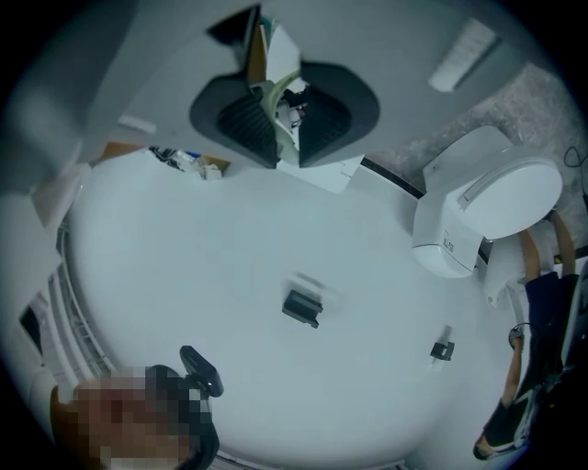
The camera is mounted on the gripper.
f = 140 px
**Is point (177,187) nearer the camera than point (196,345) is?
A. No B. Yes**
A.

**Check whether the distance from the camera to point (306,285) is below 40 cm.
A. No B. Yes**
A.

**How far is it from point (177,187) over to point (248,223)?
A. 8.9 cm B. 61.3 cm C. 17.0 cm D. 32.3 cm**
B.

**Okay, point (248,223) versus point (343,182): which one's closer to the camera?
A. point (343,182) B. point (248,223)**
A.

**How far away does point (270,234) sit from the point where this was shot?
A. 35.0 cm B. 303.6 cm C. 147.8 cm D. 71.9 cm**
D.

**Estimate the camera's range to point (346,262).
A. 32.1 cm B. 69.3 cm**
B.

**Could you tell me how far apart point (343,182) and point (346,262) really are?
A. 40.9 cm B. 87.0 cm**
A.

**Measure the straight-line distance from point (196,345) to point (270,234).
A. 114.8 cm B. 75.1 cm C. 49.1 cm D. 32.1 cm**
B.

